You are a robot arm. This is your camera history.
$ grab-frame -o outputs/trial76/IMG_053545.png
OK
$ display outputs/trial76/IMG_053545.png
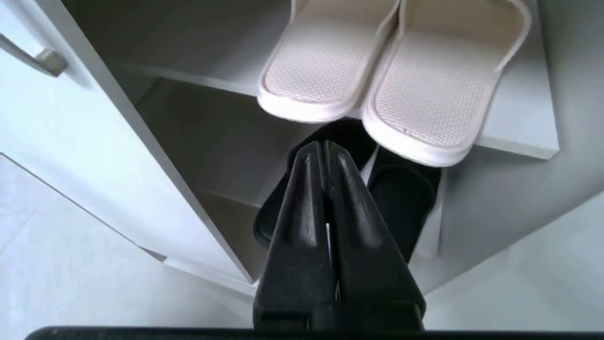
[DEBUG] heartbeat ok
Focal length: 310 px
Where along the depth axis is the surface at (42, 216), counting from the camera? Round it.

roughly 91cm

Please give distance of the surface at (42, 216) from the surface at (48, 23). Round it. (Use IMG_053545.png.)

roughly 94cm

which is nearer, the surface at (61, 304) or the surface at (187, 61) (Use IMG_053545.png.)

the surface at (187, 61)

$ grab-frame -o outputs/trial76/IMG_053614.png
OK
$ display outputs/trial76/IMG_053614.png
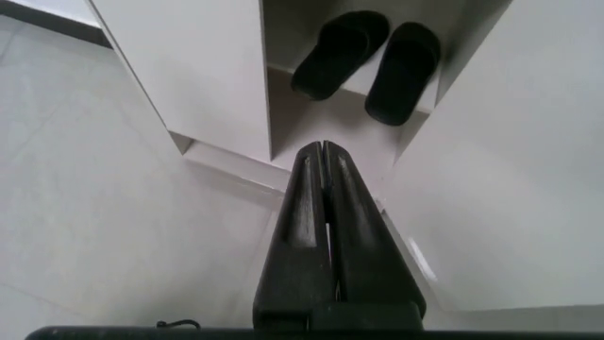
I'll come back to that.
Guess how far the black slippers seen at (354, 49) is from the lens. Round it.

roughly 57cm

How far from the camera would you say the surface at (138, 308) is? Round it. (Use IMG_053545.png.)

roughly 76cm

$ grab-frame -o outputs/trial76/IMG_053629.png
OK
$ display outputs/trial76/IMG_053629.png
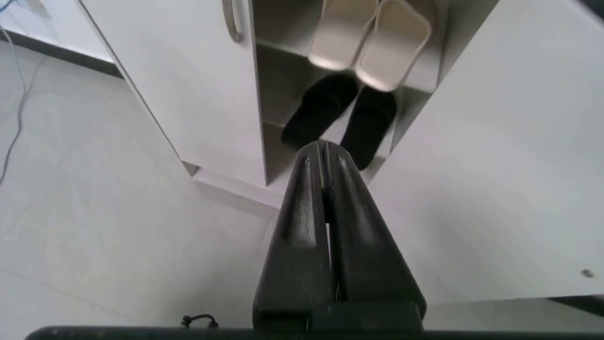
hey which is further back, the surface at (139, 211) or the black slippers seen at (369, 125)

the surface at (139, 211)

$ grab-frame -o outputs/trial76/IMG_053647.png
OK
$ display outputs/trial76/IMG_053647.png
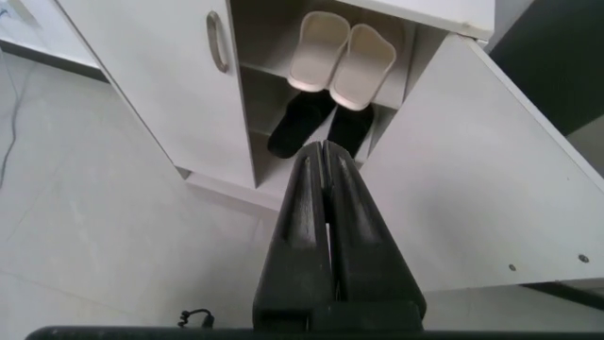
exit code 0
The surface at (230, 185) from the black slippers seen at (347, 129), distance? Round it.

roughly 55cm

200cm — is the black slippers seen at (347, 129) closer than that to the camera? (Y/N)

Y

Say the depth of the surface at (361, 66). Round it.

roughly 55cm

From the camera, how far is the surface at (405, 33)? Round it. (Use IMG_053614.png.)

roughly 52cm

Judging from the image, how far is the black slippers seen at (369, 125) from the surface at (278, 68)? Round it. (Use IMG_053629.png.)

roughly 29cm

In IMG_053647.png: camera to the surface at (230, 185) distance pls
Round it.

roughly 111cm

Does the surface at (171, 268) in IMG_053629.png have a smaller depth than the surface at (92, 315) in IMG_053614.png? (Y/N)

N

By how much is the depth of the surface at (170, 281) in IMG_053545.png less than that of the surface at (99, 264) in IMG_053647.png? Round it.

25cm

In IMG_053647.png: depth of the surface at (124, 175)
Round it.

roughly 111cm

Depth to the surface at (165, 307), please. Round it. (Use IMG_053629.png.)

roughly 93cm

